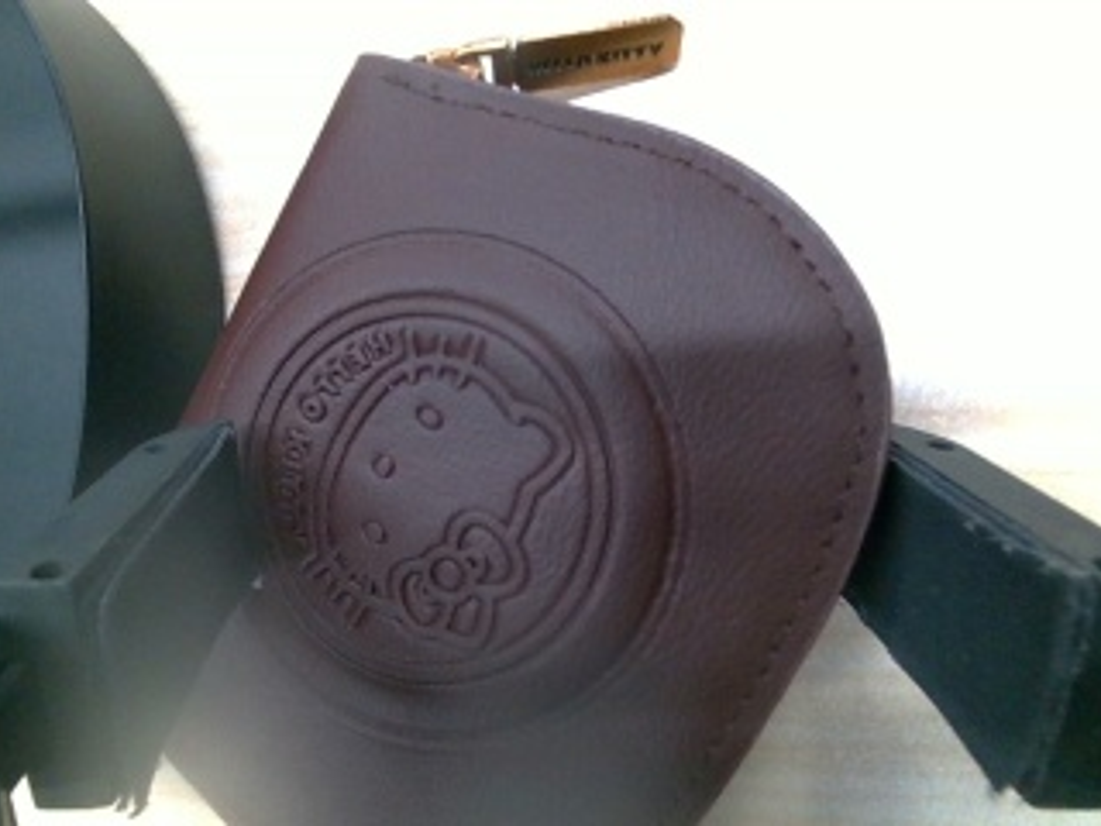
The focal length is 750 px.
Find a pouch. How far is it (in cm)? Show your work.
Pixel: (517, 466)
Edges: (192, 410), (840, 583)
Apparent size = sqrt((840 - 192)^2 + (583 - 410)^2) = 671 px
Actual size: about 8.3 cm
Distance = focal length * actual size / apparent size = 750 * 8.3 / 671 = 9.3 cm
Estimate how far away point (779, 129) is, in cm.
10.4
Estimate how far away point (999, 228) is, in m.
0.10
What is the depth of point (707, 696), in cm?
8.4
